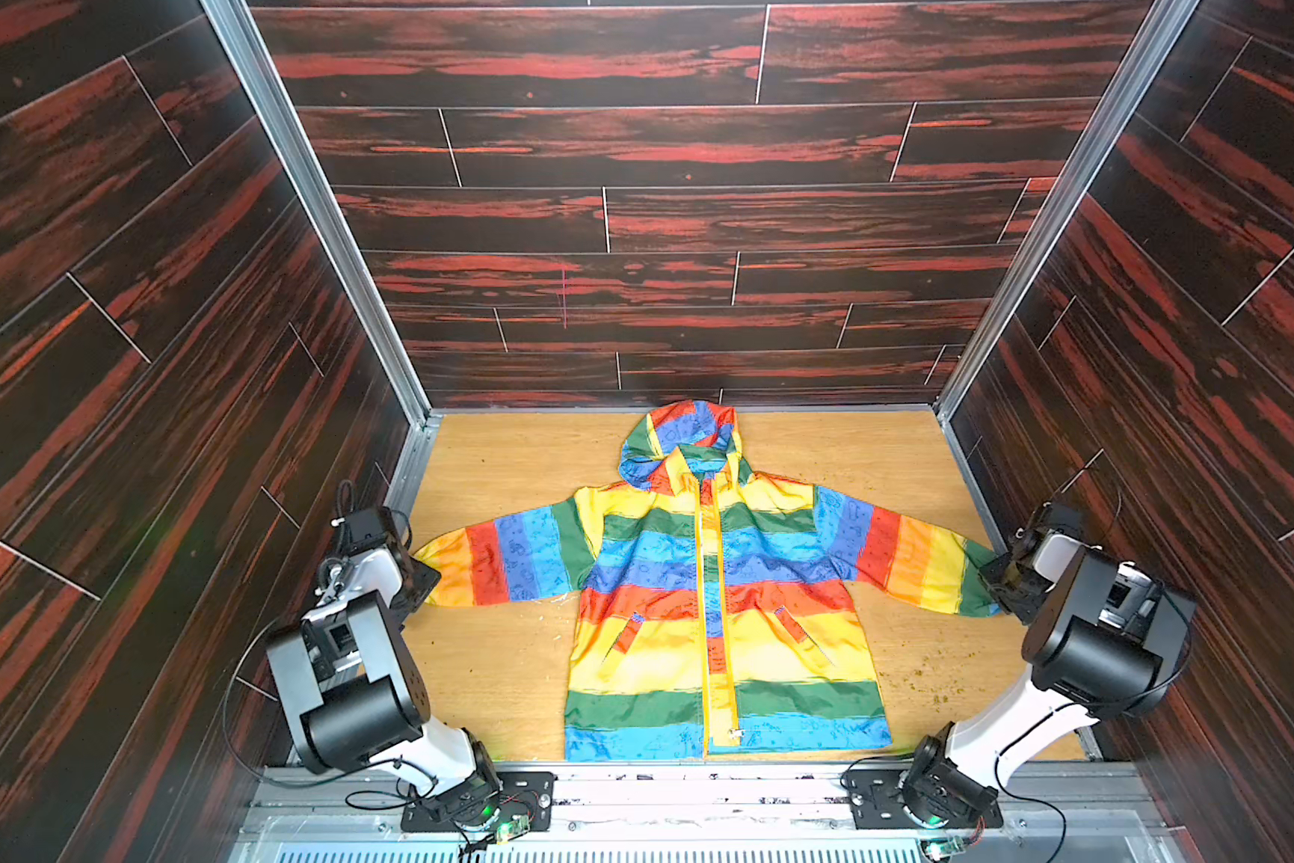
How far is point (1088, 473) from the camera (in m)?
0.85
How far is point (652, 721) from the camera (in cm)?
81.9
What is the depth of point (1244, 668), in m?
0.62
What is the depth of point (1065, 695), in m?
0.52
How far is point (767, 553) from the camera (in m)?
0.99
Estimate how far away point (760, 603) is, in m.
0.93
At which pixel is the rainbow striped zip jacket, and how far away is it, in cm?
(707, 597), 94.4 cm
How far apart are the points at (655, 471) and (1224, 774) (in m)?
0.88
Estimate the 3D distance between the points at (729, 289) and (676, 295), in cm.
9.9
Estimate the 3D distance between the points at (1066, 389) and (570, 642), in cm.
90.9
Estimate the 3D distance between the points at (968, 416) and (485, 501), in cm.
102.9
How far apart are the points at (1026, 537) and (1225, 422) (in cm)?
24.4
